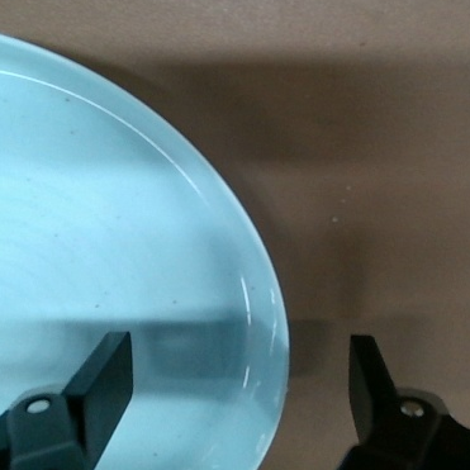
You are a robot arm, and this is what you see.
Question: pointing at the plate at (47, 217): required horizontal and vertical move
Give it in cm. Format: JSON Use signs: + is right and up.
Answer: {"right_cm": -5.7, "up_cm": 5.0}

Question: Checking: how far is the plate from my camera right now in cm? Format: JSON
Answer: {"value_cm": 14.4}

